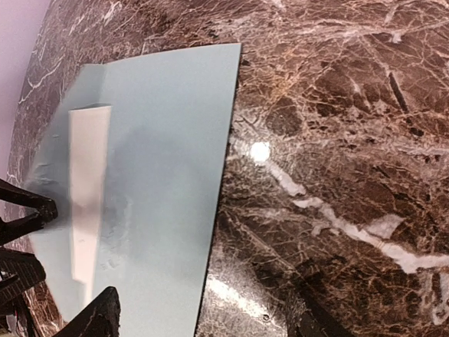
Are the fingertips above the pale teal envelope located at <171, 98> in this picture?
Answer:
no
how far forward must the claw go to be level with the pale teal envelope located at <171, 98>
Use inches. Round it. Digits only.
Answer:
3
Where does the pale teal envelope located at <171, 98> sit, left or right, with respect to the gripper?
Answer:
left
